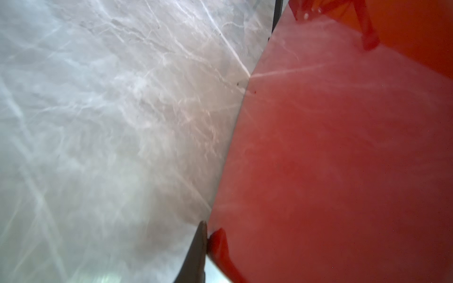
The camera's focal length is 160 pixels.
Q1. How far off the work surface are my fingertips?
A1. 4.1 cm

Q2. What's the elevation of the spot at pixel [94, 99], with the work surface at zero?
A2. 0.0 cm

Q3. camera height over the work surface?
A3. 14.1 cm

